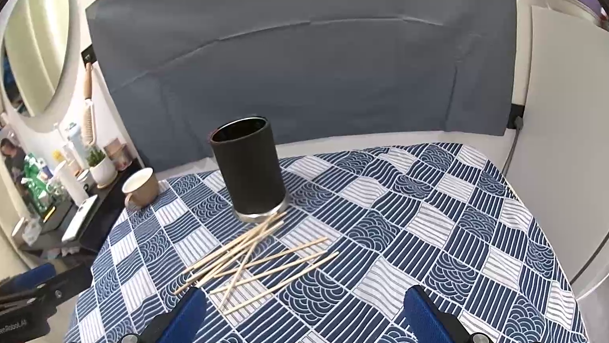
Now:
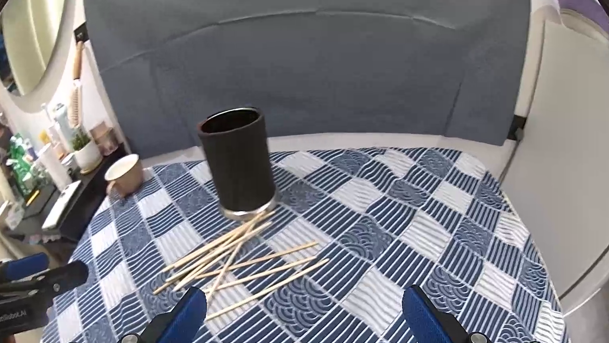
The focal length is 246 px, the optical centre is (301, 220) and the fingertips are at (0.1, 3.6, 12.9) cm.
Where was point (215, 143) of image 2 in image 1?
[224, 152]
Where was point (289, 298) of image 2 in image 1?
[302, 290]
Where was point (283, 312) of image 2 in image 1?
[297, 303]
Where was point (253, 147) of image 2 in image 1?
[262, 153]
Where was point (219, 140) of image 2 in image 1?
[229, 149]
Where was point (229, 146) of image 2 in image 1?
[239, 153]
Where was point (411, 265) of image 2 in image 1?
[418, 253]
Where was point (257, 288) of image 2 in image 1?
[272, 282]
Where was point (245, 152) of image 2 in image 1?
[255, 158]
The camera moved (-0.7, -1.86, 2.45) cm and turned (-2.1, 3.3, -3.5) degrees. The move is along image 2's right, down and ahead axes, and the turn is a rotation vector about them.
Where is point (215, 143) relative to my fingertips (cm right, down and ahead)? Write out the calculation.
Same point in image 1: (224, 152)
Lens distortion: small
With the camera's turn undone = (224, 152) rotated by (2.1, -3.3, 3.5) degrees = (212, 136)
Shift in y = 136 - 143 = -7 px, too small to triangulate
Depth by eye ~ 31.7 cm
Right of the camera ~ -12.1 cm
Down from the camera ~ -10.7 cm
From the fingertips = (right, down, depth) - fingertips = (-12.1, -10.7, 31.7) - (0.1, 3.6, 12.9) = (-12.2, -14.3, 18.8) cm
Would closing now pinch that exact spot? no
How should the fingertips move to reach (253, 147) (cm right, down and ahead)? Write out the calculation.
Same point in image 1: (262, 153)
Lens distortion: small
With the camera's turn undone = (262, 153) rotated by (2.1, -3.3, 3.5) degrees = (251, 140)
Shift in y = 140 - 147 = -7 px, too small to triangulate
Depth by eye ~ 34.2 cm
Right of the camera ~ -7.1 cm
Down from the camera ~ -10.6 cm
From the fingertips = (right, down, depth) - fingertips = (-7.1, -10.6, 34.2) - (0.1, 3.6, 12.9) = (-7.2, -14.2, 21.3) cm
Would closing now pinch that exact spot? no
